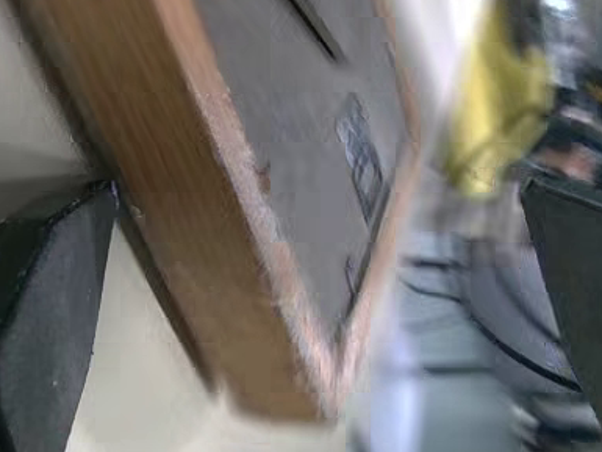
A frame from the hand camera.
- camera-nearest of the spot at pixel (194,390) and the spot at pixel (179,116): The spot at pixel (179,116)
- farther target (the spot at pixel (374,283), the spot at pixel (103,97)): The spot at pixel (374,283)
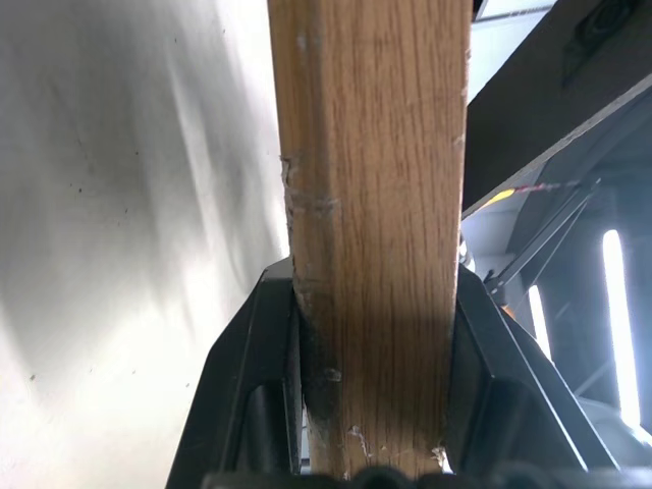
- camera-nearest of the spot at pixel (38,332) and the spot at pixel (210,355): The spot at pixel (210,355)
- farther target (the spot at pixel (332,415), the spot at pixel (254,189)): The spot at pixel (254,189)
